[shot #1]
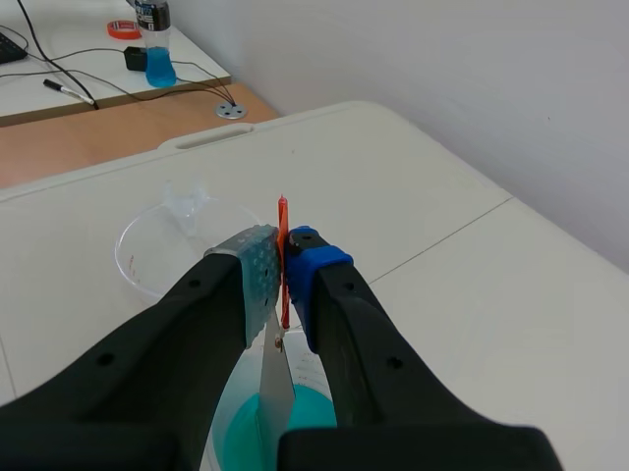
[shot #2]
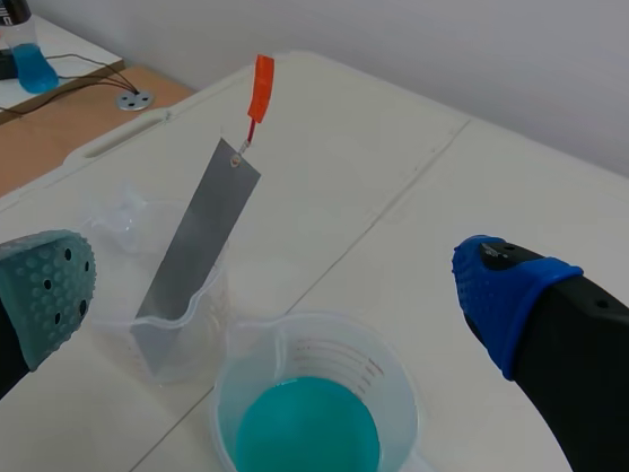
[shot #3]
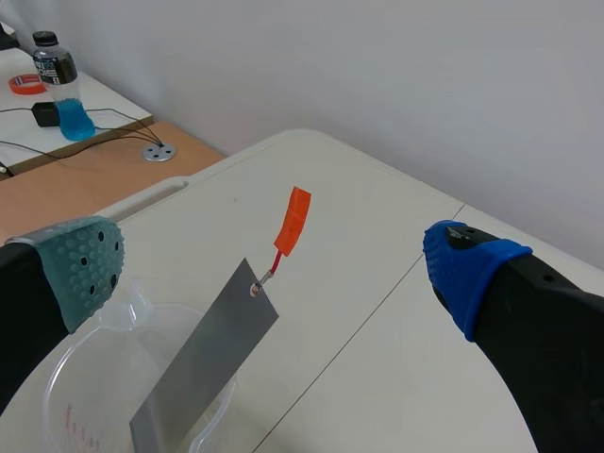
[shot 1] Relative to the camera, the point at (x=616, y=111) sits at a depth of 17.4 inches.
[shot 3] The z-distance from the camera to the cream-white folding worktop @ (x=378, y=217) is 17.2 inches.
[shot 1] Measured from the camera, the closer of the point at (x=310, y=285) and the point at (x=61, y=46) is the point at (x=310, y=285).
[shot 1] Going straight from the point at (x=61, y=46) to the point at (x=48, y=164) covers 19.2 inches.
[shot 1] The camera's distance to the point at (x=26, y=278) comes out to 12.2 inches.
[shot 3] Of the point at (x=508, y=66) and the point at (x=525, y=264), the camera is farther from the point at (x=508, y=66).
